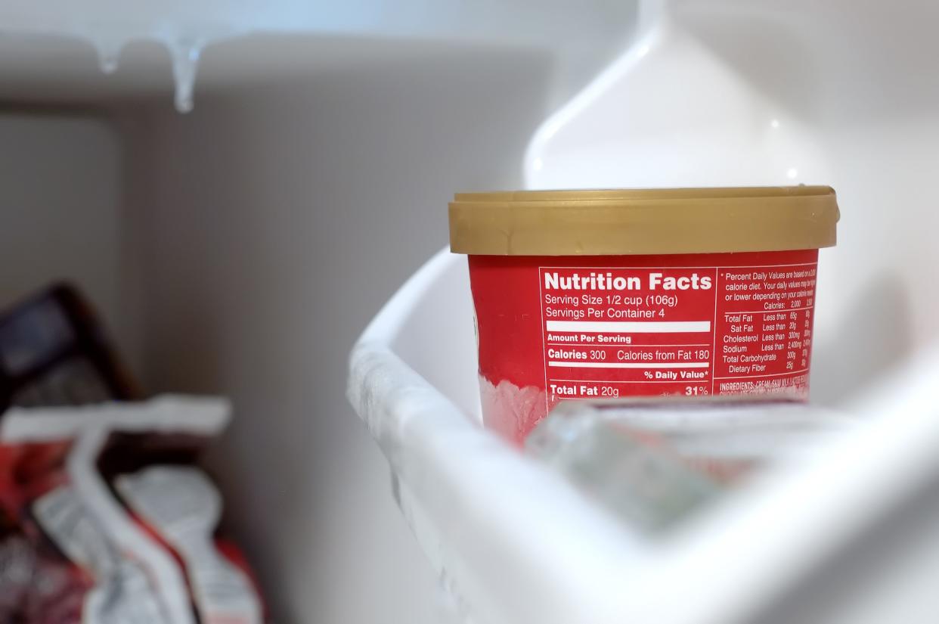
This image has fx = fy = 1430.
The surface at 431,166 sits deeper in the scene than the gold plastic lid at 644,220, by 195 millimetres.
Comparing the surface at 608,57 and the frozen food package at 675,449, the more distant object is the surface at 608,57.
The distance between the lens and the icicle at 185,72 is 481 millimetres.
The camera sees the ice cream container at a depth of 371 millimetres.
Depth-wise, of the surface at 876,305 and the surface at 423,172, the nearer is the surface at 876,305.
The nutrition facts label at 676,330 lies at roughly 372 millimetres from the camera.
The vector from the icicle at 185,72 to the gold plastic lid at 644,220 has a length of 191 millimetres.
